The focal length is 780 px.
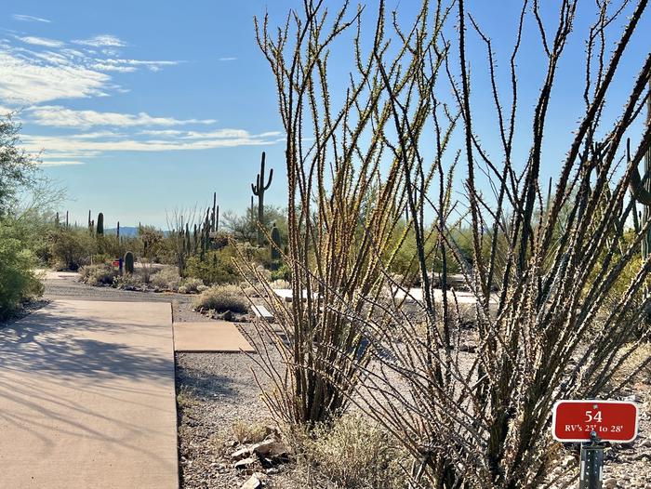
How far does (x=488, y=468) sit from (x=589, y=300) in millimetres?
754

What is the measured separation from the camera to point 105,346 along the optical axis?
10188mm

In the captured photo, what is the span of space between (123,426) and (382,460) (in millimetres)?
2348

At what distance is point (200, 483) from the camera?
5117 millimetres

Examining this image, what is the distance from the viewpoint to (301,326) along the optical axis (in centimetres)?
538

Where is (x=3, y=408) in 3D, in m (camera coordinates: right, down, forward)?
(-2.77, 1.41, 6.68)

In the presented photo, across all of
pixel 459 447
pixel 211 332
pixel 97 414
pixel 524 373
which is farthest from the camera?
pixel 211 332

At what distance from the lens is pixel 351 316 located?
10.1 feet

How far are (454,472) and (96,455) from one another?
295 cm

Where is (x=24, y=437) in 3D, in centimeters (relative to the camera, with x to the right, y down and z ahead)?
(-226, 145, 584)

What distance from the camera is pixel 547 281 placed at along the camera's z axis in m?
3.05

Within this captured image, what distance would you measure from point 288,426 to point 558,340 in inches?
120

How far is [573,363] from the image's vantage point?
9172 millimetres

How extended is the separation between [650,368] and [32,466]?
6.64 metres

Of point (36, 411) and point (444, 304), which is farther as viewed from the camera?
point (36, 411)

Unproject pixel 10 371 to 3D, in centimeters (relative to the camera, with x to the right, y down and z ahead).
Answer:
(-335, 135, 827)

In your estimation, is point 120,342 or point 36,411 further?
point 120,342

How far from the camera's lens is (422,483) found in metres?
3.81

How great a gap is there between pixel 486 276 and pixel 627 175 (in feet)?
2.36

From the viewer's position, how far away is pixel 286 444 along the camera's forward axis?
5.52m

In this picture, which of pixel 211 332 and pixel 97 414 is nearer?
pixel 97 414

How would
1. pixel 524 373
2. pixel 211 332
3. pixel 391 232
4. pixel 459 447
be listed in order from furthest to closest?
pixel 211 332
pixel 391 232
pixel 459 447
pixel 524 373

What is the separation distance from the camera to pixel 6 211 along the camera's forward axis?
16891 millimetres
